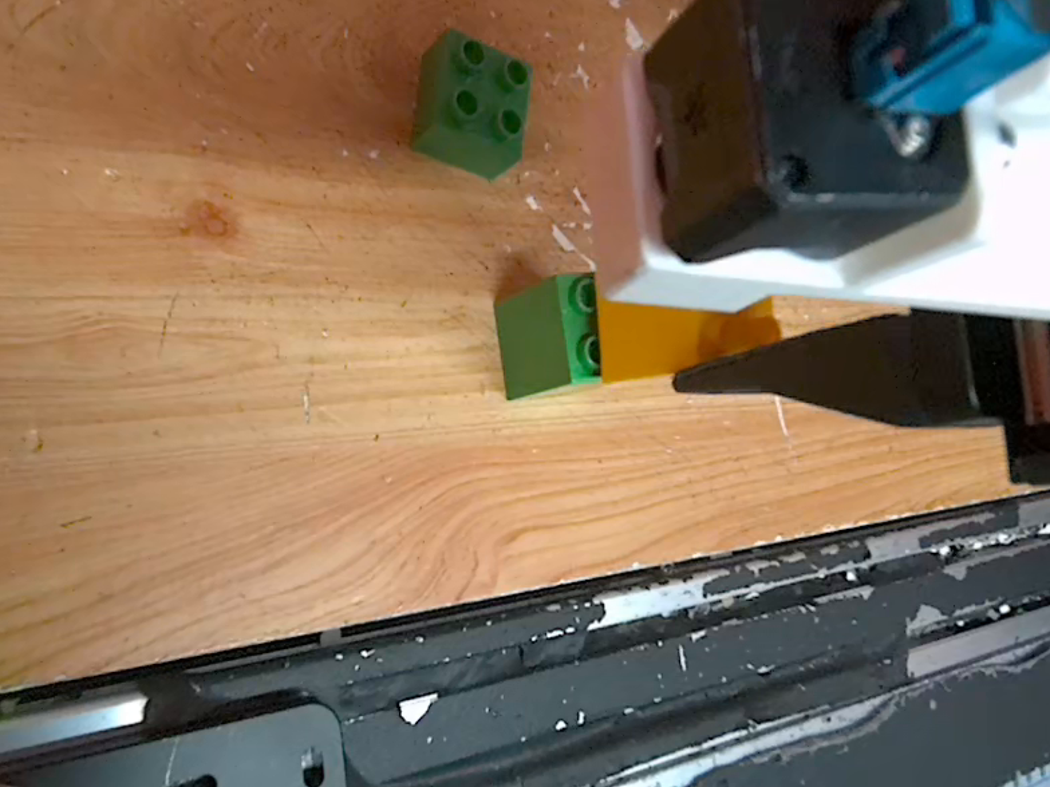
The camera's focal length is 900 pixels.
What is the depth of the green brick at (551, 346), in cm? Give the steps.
Physical size ≈ 3.1 cm
Opposite edges: (542, 283), (557, 389)
Apparent size = √((557 − 542)² + (389 − 283)²) = 107 px
Distance from the camera = focal length × physical size / apparent size = 900 × 3.1 / 107 = 26.1 cm
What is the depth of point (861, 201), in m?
0.111
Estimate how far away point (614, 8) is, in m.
0.335
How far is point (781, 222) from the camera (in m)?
0.113
